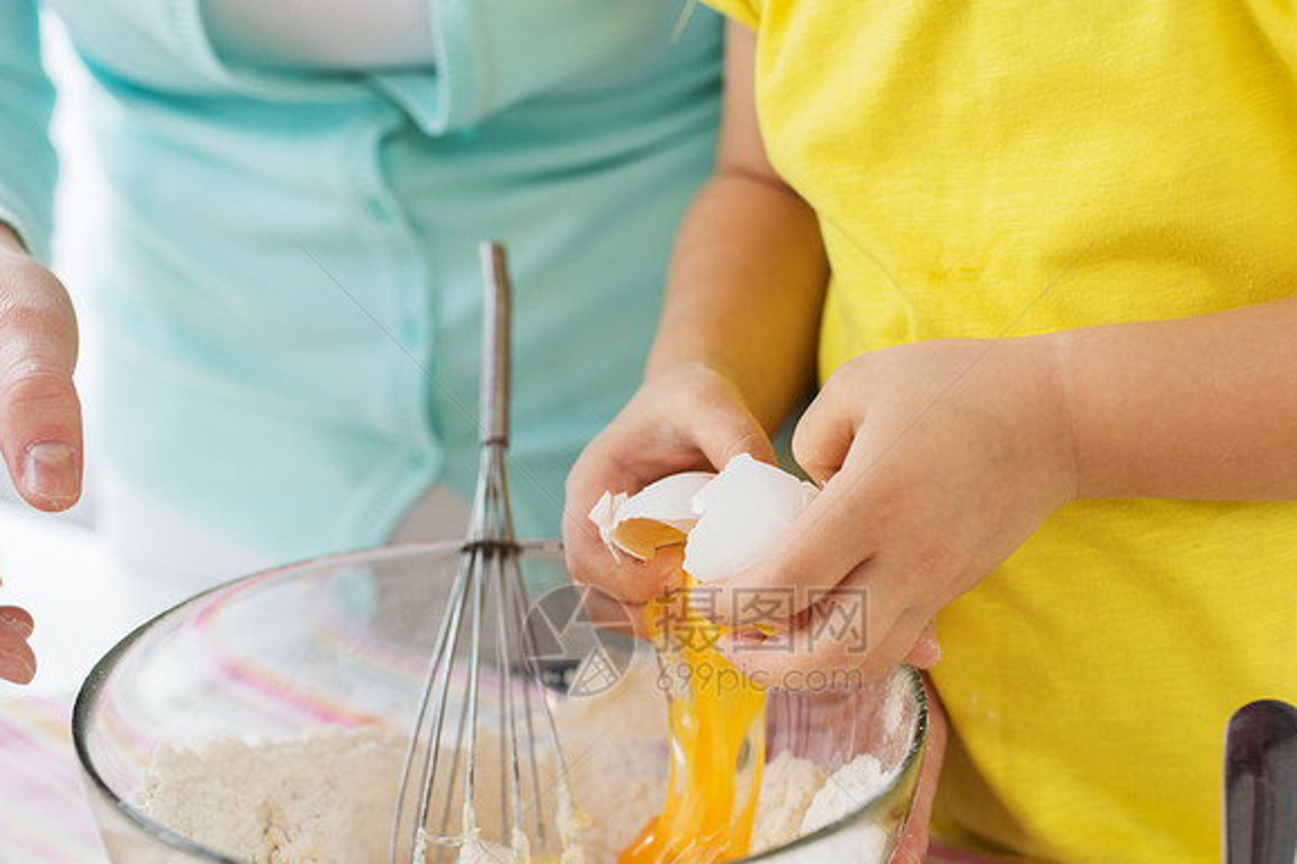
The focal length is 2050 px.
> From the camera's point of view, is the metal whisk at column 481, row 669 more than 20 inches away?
Yep.
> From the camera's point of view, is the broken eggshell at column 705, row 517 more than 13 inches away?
Yep.
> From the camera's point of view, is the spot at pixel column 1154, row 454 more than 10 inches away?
Yep.
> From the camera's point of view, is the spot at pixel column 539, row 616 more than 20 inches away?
Yep.
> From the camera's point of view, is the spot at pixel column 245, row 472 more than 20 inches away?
Yep.
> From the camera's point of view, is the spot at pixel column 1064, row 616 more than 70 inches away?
Nope.
